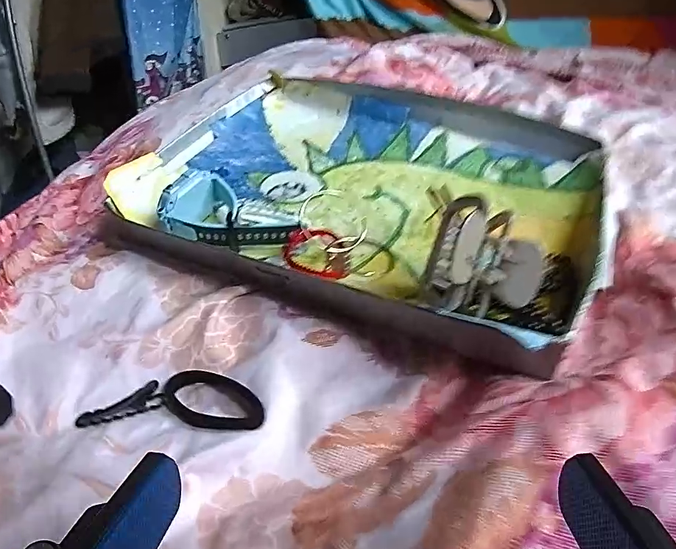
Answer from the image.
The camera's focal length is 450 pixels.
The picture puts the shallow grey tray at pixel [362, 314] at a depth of 246 mm.
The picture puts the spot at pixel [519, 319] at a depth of 207 mm.
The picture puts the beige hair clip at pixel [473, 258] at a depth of 205 mm.
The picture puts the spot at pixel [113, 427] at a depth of 213 mm.
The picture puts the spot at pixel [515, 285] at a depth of 208 mm.
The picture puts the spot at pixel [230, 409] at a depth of 218 mm.
